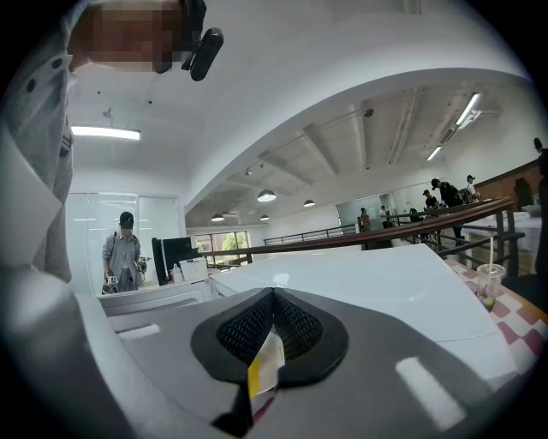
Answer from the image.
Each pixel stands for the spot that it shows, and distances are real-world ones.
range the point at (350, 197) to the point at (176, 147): 5.24 m.
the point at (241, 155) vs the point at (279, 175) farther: The point at (279, 175).
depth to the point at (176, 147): 2.28 m.
